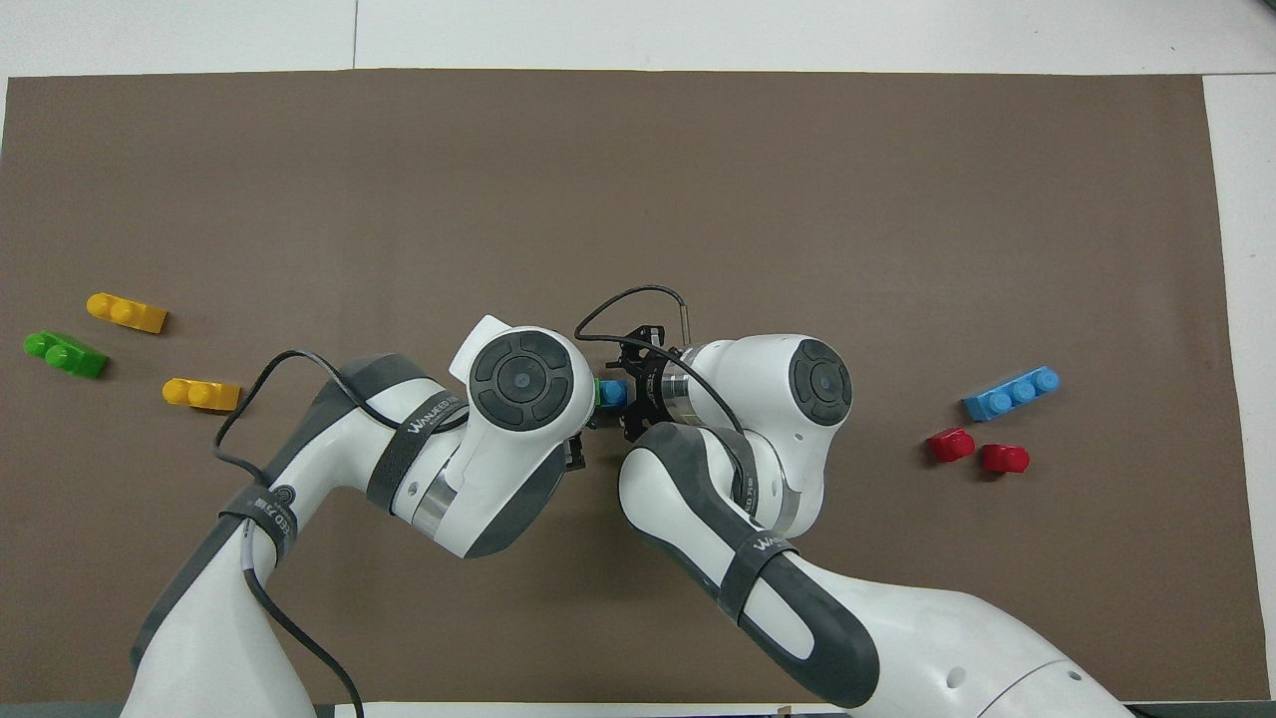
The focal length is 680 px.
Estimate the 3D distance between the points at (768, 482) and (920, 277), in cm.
46.5
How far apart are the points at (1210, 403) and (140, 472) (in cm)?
132.8
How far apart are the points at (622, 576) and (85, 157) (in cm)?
87.9
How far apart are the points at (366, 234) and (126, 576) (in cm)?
50.3
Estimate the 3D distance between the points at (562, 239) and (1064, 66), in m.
0.700
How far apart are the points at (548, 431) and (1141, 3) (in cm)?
101.7
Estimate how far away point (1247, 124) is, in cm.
88.8
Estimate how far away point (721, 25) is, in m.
0.912
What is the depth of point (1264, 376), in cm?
84.8
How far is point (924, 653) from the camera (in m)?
0.388
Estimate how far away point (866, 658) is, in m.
0.393
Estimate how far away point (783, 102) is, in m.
0.893
